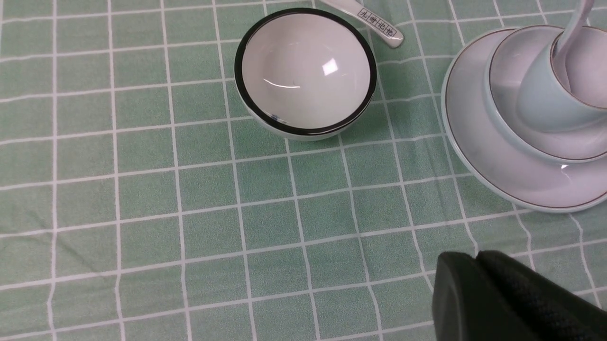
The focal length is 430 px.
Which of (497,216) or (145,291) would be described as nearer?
(145,291)

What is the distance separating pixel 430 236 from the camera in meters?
0.365

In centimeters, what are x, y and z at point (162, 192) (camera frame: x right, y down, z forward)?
(-11.7, 1.3, 35.3)

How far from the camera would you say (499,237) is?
1.215 ft

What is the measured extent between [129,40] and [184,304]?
240 mm

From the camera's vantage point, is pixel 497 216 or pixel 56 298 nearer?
pixel 56 298

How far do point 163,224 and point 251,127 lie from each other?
4.33 inches

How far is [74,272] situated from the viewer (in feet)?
1.072

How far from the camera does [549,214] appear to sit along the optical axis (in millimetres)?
380

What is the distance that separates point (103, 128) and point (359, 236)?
0.766ft

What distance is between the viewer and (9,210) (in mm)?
336

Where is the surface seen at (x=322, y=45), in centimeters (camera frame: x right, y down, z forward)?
(1.5, -11.1, 36.6)

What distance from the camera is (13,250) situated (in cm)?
32.6

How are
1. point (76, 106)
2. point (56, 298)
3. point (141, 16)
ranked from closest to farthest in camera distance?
point (56, 298) < point (76, 106) < point (141, 16)

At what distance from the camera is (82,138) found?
359mm

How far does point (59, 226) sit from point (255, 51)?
0.680ft

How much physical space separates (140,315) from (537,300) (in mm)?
300

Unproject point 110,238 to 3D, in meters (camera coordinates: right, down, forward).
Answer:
(-0.153, 0.049, 0.337)

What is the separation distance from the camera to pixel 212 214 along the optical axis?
352mm

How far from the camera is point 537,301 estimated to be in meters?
0.090

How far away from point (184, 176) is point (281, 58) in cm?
13.0

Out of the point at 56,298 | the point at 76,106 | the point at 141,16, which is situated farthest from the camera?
the point at 141,16
